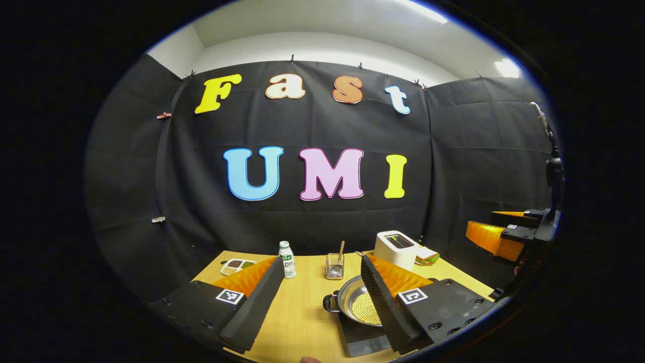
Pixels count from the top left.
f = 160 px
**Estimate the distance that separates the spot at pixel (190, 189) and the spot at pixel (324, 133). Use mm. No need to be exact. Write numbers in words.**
eight hundred sixty-three millimetres

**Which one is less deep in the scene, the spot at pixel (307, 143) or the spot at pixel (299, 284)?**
the spot at pixel (299, 284)

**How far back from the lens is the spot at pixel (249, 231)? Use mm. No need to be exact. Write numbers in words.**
eight hundred one millimetres

